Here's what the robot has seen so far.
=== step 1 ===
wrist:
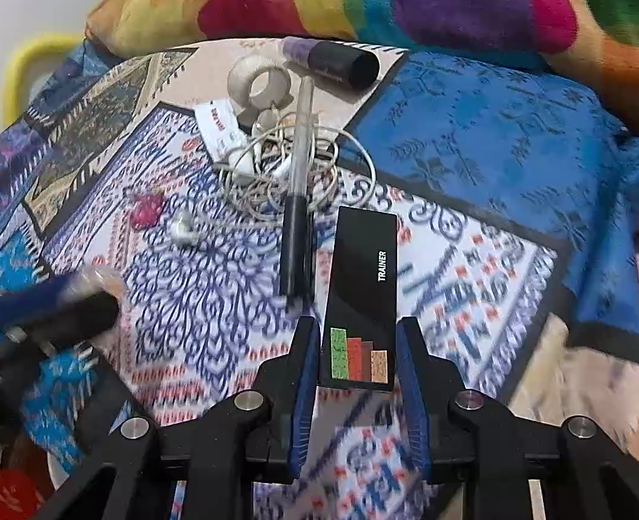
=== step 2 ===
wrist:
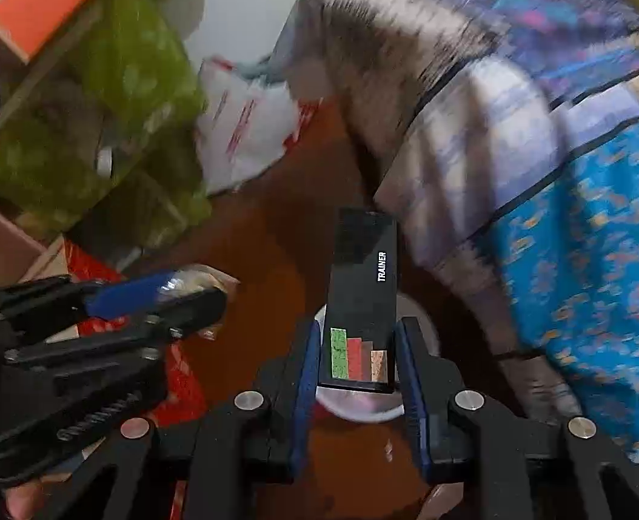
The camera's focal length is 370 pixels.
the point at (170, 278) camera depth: 0.200 metres
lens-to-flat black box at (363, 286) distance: 0.137 metres
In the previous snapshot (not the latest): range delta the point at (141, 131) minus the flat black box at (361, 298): 0.153 metres
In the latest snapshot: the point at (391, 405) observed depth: 0.595 metres
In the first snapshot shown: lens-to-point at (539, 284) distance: 0.139 metres
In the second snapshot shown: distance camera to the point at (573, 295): 0.236 metres
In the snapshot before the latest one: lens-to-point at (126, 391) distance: 0.180 metres
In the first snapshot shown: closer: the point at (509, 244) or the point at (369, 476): the point at (369, 476)
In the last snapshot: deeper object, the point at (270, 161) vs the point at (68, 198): the point at (270, 161)
